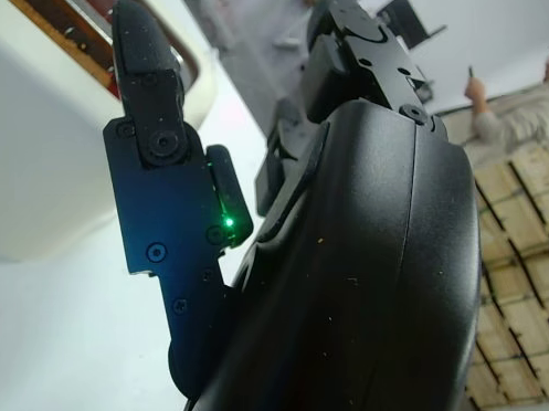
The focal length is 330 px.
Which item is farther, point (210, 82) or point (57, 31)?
point (210, 82)

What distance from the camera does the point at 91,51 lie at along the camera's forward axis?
15.3cm

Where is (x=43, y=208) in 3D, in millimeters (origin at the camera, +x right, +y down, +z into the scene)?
(-121, 2, 165)

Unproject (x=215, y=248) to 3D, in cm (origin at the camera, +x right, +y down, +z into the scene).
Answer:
(-1.3, 0.9, 7.2)

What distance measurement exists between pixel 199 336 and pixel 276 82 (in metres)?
2.995

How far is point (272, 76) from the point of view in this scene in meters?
2.837

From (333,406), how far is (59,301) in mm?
239

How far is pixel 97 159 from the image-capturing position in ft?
0.458

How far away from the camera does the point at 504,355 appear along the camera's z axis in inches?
120.70

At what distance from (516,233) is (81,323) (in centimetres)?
338.9

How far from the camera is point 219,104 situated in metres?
0.509

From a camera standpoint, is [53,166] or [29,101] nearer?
[29,101]

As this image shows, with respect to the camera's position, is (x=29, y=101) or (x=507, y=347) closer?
(x=29, y=101)

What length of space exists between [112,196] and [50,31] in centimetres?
8.3

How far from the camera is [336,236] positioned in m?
0.060

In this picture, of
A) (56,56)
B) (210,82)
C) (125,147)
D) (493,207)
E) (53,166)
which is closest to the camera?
(125,147)

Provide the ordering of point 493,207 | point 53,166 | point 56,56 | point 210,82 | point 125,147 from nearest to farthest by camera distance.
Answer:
point 125,147 < point 56,56 < point 53,166 < point 210,82 < point 493,207

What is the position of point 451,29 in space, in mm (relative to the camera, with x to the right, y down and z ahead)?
(1597, -1596, 3033)

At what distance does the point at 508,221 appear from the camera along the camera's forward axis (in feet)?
9.515

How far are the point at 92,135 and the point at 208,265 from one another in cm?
9.3

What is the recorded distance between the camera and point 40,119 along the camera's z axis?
0.124 metres

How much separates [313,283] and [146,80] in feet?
0.202

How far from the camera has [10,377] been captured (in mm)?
188
